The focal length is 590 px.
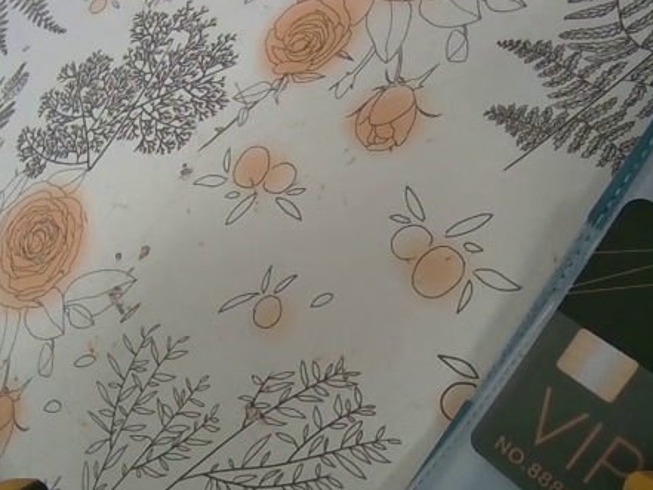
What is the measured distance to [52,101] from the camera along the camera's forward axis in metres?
0.205

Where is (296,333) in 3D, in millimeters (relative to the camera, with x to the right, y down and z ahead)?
(-7, 22, 140)

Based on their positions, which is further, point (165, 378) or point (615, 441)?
point (165, 378)

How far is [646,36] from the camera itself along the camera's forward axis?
135 mm

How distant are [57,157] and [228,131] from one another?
0.215 feet

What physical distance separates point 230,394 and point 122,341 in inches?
1.51

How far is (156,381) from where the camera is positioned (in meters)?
0.150

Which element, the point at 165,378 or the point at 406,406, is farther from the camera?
the point at 165,378

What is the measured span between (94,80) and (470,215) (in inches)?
5.44

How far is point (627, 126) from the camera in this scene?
0.129m

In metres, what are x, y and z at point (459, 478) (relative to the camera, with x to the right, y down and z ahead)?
(0.026, 0.046, 0.111)

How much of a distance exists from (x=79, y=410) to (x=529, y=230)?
0.411ft

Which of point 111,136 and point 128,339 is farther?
point 111,136

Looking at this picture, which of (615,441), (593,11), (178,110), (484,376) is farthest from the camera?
(178,110)

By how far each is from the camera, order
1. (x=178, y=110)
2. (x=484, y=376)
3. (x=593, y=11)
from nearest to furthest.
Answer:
(x=484, y=376), (x=593, y=11), (x=178, y=110)

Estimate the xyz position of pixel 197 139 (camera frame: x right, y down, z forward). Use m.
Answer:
(-0.038, -0.031, 0.174)

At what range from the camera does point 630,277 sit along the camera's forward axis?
0.106 meters

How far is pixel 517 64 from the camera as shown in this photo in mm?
144

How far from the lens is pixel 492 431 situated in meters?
0.107

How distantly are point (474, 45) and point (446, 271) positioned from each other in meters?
0.060

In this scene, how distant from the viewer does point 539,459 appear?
10.2cm

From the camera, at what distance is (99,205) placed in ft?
0.588
